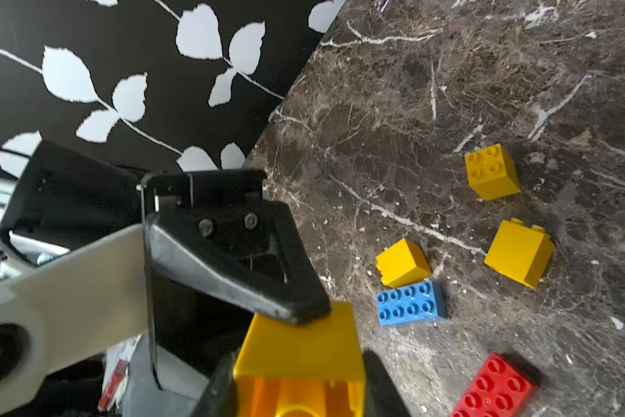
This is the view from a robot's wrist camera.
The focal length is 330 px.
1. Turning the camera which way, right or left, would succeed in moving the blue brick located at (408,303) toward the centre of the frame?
Right
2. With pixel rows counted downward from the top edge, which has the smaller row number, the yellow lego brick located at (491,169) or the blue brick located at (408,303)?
The yellow lego brick
